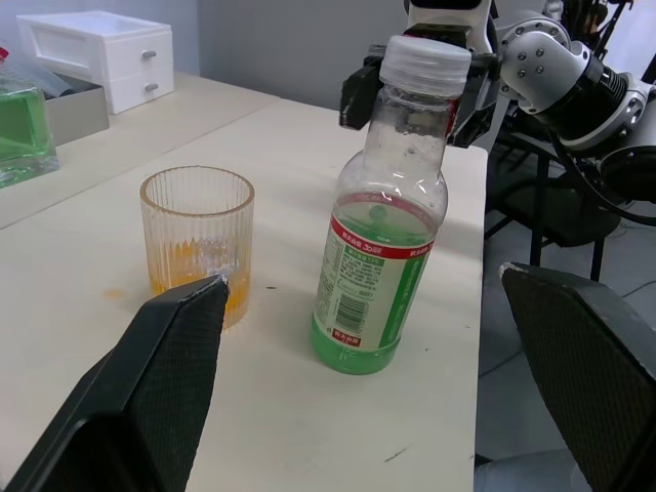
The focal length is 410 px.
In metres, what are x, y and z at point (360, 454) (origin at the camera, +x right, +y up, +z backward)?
(0.019, -0.114, -0.217)

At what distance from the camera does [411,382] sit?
0.860 feet

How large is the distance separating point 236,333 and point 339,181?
0.129 m

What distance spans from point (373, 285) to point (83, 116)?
45.6 cm

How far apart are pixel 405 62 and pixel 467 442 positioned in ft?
0.690

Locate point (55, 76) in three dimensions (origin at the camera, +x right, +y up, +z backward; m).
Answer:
(-0.348, 0.219, -0.518)

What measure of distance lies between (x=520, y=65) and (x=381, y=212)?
0.175 m

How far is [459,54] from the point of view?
0.173 m

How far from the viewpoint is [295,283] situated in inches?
12.91

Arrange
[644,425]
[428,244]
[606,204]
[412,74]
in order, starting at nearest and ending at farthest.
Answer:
[644,425] → [412,74] → [428,244] → [606,204]

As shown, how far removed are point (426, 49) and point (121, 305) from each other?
0.251 metres

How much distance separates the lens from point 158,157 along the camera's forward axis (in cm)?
48.5

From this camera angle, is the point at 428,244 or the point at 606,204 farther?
the point at 606,204

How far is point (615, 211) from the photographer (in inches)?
13.06

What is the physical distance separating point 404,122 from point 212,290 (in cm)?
13.6

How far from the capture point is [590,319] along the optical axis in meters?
0.068

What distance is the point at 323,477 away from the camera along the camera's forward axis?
204 mm

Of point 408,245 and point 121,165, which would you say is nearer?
point 408,245

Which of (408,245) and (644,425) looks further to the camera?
(408,245)

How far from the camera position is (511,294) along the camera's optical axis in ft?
0.317

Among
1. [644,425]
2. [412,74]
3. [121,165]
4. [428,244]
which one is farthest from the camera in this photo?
[121,165]

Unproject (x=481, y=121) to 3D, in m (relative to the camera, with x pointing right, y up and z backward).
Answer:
(0.094, 0.074, -0.240)

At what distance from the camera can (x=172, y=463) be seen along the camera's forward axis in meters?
0.067
